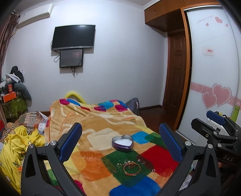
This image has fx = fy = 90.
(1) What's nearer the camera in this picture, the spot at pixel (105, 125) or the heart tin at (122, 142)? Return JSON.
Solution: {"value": "heart tin at (122, 142)"}
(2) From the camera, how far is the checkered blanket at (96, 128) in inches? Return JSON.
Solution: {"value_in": 19.3}
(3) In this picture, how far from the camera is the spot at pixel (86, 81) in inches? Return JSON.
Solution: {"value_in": 58.3}
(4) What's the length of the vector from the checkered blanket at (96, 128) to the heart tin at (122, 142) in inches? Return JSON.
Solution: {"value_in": 7.3}
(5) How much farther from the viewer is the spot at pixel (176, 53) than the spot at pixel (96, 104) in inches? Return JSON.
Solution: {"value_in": 24.5}
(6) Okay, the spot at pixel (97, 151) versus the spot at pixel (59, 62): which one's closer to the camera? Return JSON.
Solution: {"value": "spot at pixel (97, 151)"}
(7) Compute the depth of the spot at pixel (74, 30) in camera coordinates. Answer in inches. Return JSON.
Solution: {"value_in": 41.6}
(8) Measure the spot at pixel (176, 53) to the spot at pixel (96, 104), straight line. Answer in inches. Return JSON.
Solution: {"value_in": 77.5}
